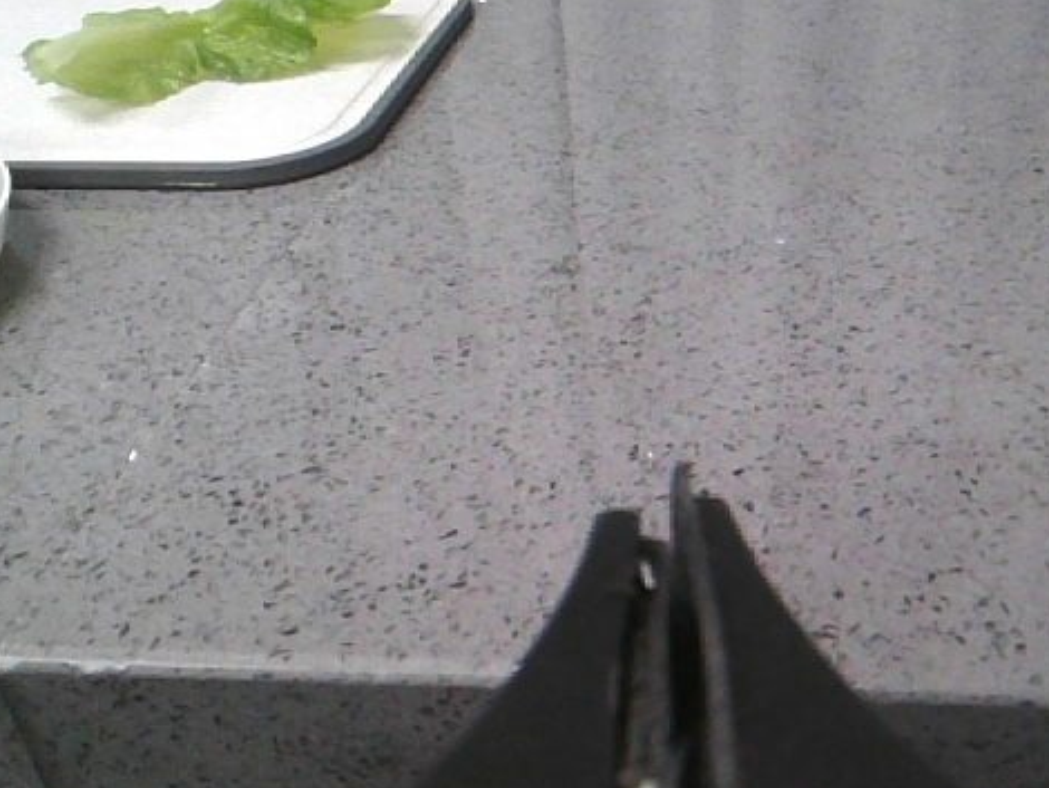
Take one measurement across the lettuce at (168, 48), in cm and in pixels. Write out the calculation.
True span: about 14.2 cm
Opposite edges: (33, 76), (388, 5)
Span in pixels = sqrt((388 - 33)^2 + (76 - 5)^2) = 362 px
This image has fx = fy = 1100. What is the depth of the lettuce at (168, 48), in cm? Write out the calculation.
Depth = focal length * true span / span in pixels = 1100 * 14.2 / 362 = 43.1 cm
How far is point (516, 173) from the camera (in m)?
0.377
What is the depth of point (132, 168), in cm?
36.8
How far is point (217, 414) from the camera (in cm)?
25.9
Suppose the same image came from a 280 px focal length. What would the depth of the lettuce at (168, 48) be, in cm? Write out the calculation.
Depth = focal length * true span / span in pixels = 280 * 14.2 / 362 = 11.0 cm
